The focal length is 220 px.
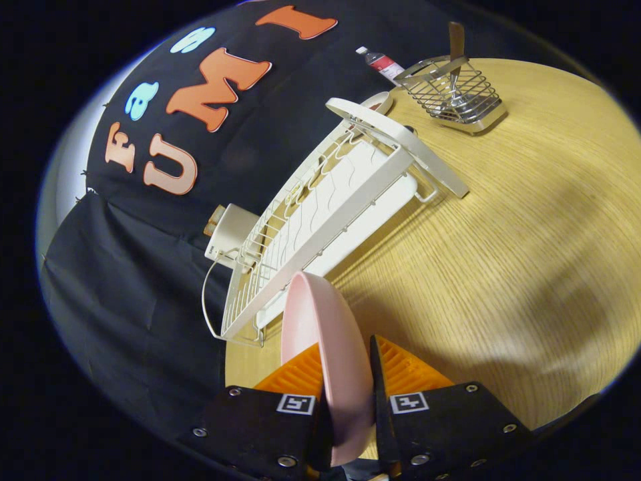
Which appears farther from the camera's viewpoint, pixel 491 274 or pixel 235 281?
pixel 235 281

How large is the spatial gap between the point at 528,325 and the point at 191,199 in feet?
3.528

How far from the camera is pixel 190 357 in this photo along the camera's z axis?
0.679m

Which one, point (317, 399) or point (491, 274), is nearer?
point (317, 399)

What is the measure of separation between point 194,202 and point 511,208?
3.416 ft

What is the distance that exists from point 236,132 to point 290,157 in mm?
234

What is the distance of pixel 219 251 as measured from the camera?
569 mm

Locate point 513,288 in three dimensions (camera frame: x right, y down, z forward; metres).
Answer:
(0.112, 0.032, 0.088)

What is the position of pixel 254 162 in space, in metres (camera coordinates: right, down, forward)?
(-0.255, -0.333, 0.744)

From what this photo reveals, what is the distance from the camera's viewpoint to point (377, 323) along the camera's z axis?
168mm

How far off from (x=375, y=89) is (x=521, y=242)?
0.720m

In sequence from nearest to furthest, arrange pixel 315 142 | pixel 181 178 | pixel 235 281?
pixel 235 281 < pixel 315 142 < pixel 181 178

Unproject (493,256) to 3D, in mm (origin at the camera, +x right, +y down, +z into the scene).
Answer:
(115, 12, 113)

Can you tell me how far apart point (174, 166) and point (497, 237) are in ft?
3.311

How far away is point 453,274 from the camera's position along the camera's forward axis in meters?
0.134

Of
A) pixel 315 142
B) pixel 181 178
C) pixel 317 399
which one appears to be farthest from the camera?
pixel 181 178

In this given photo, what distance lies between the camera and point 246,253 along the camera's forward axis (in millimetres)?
458

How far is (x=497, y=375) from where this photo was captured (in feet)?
0.217

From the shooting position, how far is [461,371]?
0.087 m

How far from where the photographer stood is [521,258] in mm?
91

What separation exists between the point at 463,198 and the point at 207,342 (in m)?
1.042

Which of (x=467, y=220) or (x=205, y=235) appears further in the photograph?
(x=205, y=235)

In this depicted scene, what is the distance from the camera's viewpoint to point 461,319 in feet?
0.358
